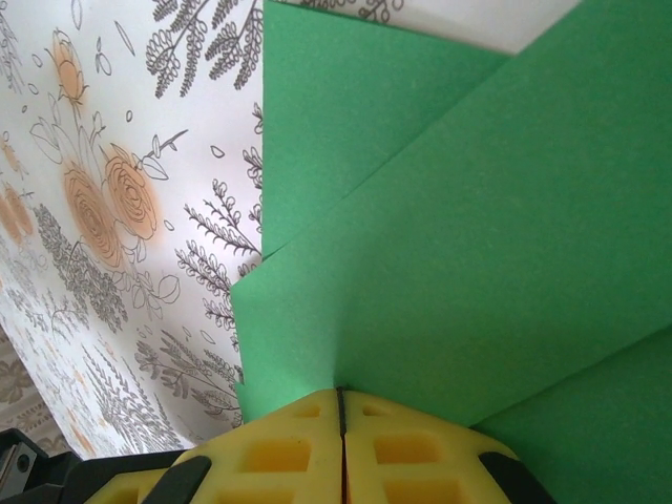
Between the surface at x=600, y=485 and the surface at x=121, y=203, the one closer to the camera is the surface at x=600, y=485.
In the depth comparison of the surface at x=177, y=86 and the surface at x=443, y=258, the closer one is the surface at x=443, y=258.
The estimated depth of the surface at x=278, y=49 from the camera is 6.6 cm.
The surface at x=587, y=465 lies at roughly 6.3 cm from the camera.
